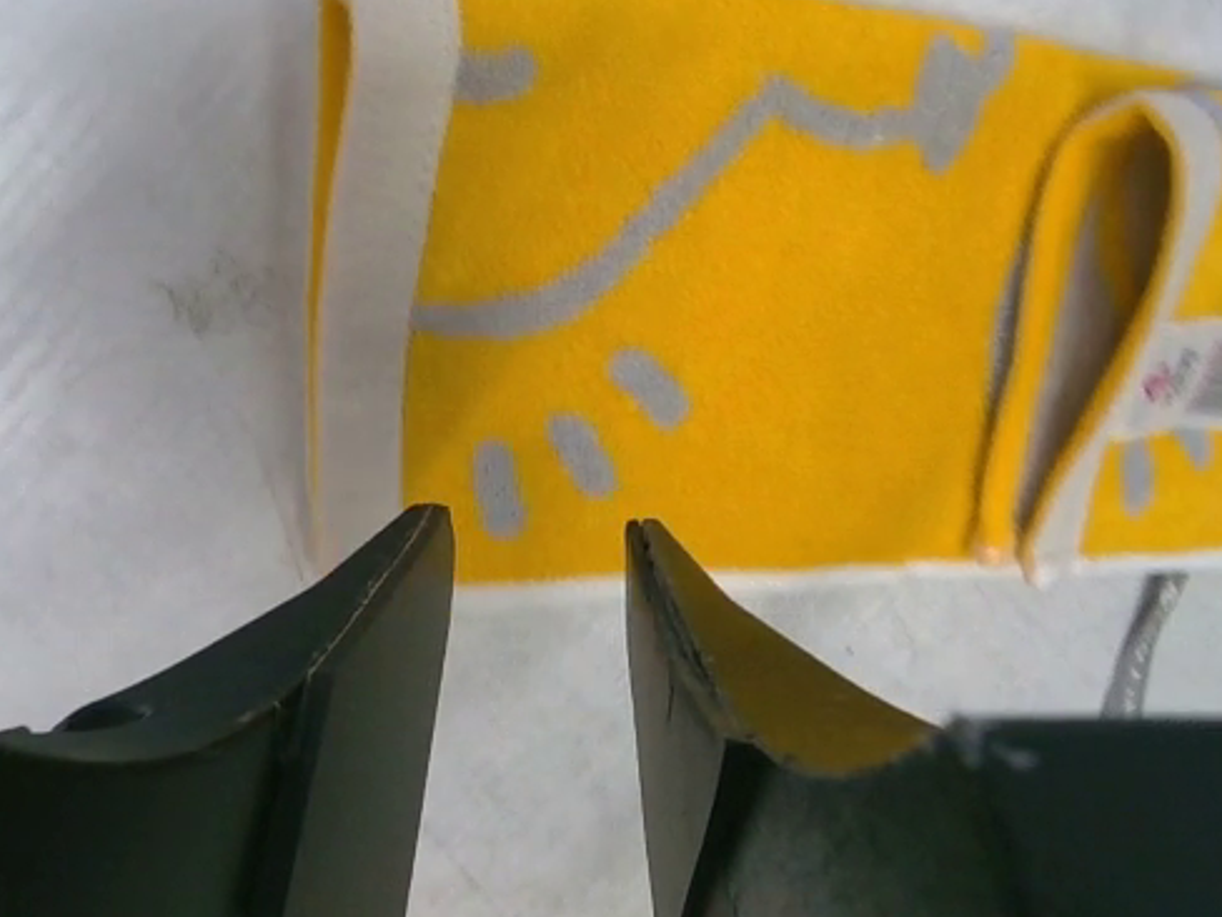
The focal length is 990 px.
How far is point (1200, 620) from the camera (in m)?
0.29
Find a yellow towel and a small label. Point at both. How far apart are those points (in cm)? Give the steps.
Yellow towel: pixel (682, 246), depth ≈ 19.5 cm
Small label: pixel (1215, 374), depth ≈ 23.5 cm
Gap in the image plane ≈ 13.6 cm
Depth gap = 23.5 − 19.5 = 4.0 cm
Straight-line distance = √(gap in the image plane² + depth gap²) = √(13.6² + 4.0²) = 14.2 cm
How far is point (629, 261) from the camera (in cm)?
19.2
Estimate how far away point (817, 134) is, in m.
0.20
